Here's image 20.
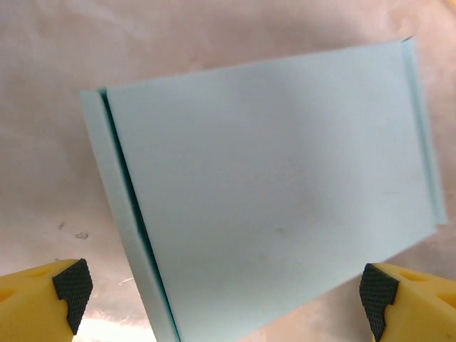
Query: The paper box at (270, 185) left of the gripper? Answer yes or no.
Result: No
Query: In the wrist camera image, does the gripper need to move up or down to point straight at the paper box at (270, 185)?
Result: Up
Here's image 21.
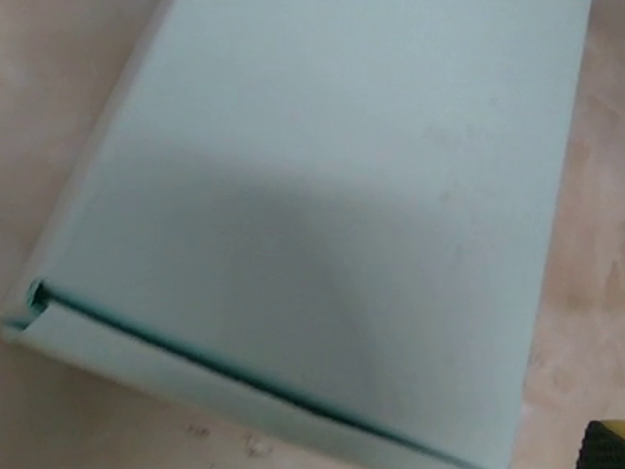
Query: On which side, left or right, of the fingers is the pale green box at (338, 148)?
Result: Right
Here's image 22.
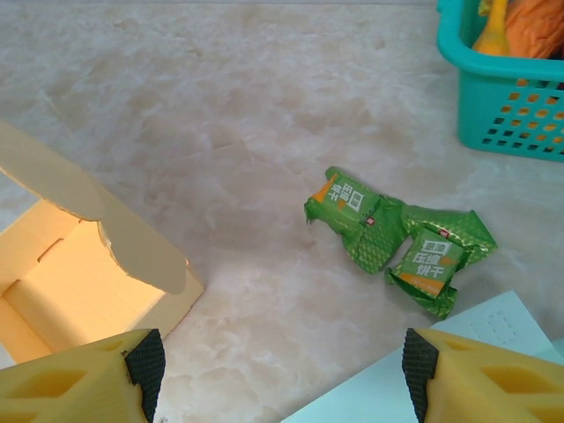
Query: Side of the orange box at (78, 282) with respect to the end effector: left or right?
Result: Left
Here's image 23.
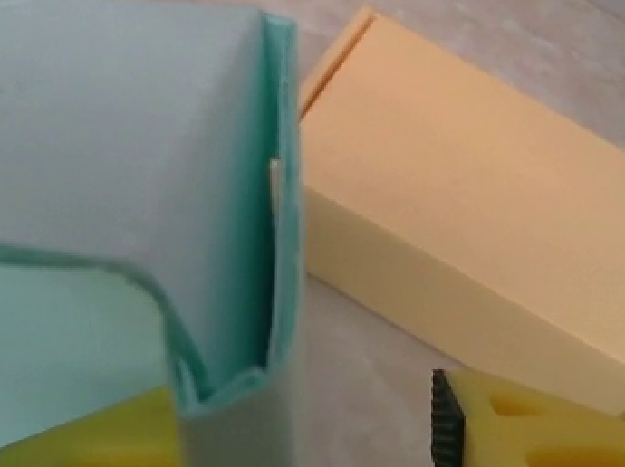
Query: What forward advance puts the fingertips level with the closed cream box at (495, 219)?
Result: 13.7 cm
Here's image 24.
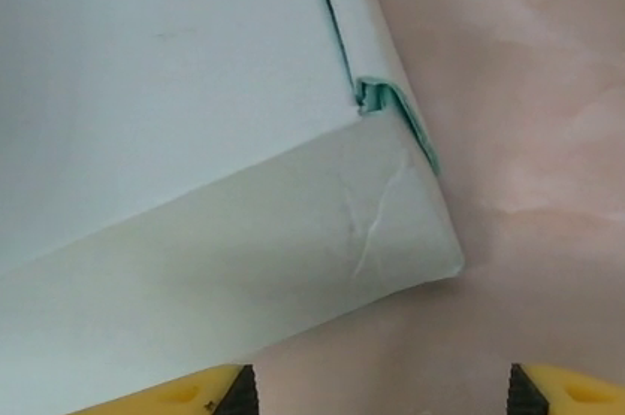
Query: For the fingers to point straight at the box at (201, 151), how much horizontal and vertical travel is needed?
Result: Left 2.9 cm / up 3.5 cm
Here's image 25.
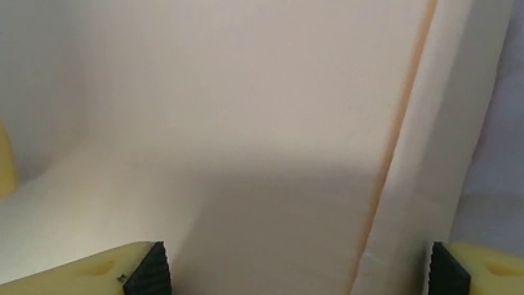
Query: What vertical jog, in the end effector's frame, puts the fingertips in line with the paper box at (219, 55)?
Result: Up 2.7 cm
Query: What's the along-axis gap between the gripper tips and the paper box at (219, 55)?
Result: 3.4 cm
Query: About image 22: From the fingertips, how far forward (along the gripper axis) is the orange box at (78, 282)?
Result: 16.1 cm
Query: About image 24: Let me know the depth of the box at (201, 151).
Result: 9.3 cm
